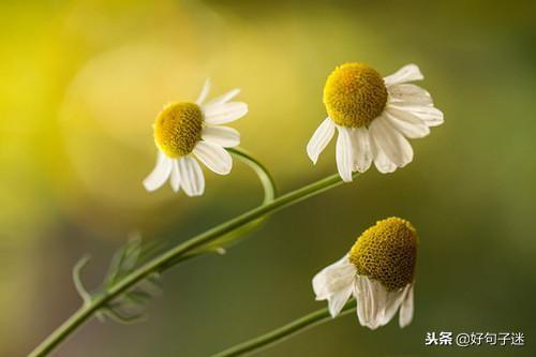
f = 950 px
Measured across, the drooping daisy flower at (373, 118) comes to 1.7 cm.
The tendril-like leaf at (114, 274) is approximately 1.3 cm in width.
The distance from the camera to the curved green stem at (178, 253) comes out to 13.3 cm.
